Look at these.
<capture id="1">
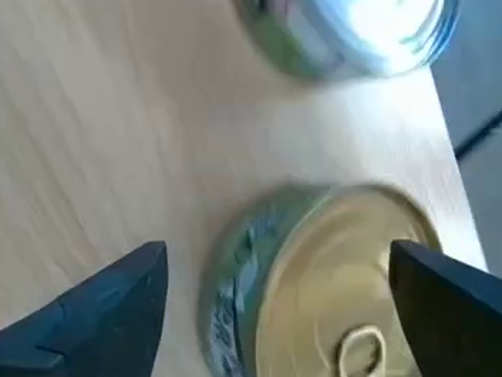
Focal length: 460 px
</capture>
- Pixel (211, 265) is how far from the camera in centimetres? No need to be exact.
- Pixel (211, 265) sits about 32 centimetres away.
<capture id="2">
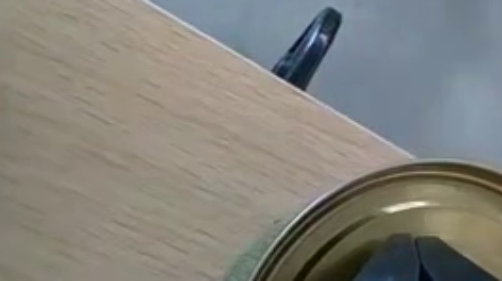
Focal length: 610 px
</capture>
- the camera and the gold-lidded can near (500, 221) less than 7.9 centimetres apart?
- No.
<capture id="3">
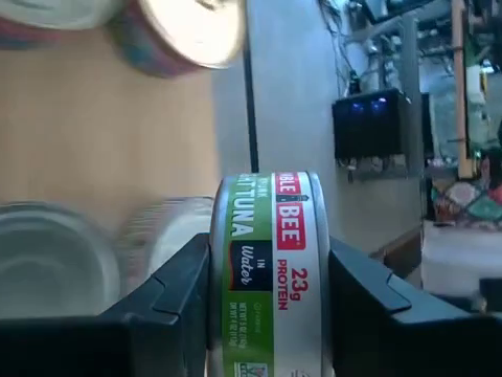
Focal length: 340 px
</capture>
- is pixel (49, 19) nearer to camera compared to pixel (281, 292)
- No.
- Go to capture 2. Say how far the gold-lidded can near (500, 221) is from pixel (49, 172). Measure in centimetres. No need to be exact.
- Estimated: 19 centimetres.
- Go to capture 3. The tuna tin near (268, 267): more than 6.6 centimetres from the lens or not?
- Yes.
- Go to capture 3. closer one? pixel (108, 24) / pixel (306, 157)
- It looks like pixel (108, 24) is nearer.
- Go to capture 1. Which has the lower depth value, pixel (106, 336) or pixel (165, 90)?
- Pixel (106, 336), it seems.
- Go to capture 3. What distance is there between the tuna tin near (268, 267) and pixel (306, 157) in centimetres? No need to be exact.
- My estimate is 236 centimetres.
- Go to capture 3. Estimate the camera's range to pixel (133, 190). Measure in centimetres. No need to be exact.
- I'd estimate 20 centimetres.
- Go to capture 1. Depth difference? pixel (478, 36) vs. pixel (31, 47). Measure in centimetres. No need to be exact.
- by 183 centimetres
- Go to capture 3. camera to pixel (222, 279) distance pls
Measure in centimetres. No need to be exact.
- Maybe 8 centimetres.
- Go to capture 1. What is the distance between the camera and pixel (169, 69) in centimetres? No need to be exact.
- About 30 centimetres from the camera.
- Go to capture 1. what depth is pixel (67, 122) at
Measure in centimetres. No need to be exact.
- About 27 centimetres.
